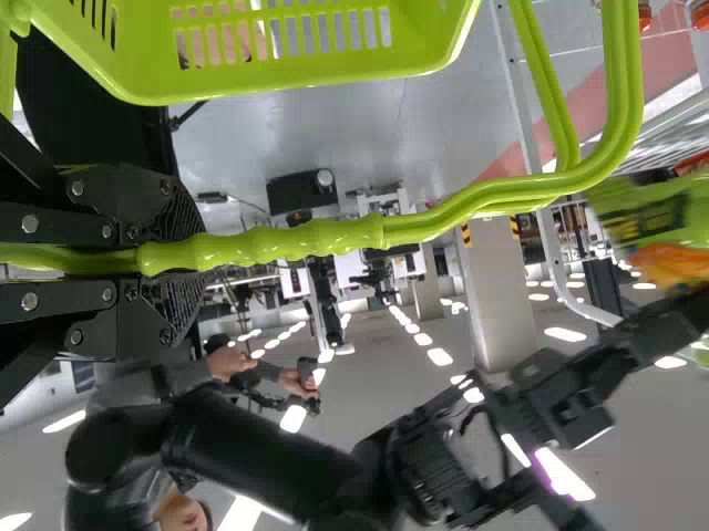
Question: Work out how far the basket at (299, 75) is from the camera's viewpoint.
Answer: 33.8 cm

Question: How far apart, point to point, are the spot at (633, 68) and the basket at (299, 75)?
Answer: 23.9 cm

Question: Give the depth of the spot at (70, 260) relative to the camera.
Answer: 13.8 cm

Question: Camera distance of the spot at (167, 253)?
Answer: 15.6 cm

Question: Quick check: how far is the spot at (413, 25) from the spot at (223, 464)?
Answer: 40.9 cm

